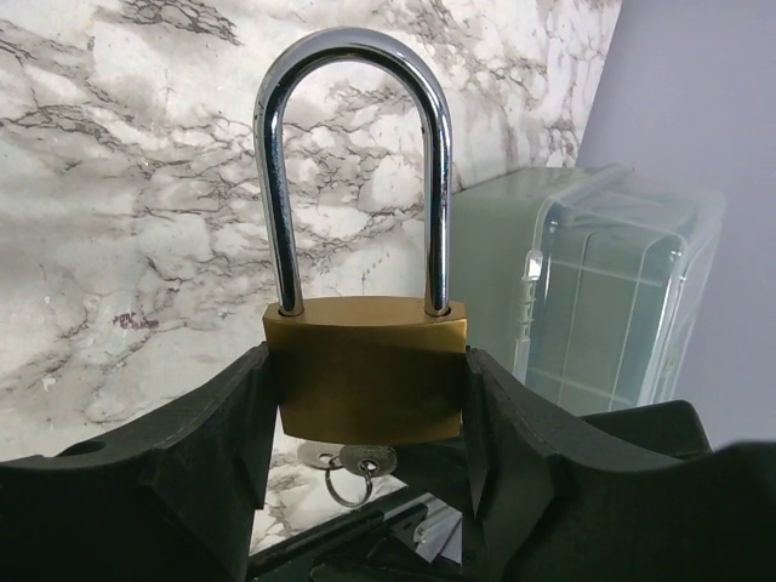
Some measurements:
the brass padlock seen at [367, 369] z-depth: 135 mm
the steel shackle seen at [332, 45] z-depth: 99 mm
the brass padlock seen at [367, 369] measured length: 112 mm
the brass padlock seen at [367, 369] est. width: 45 mm
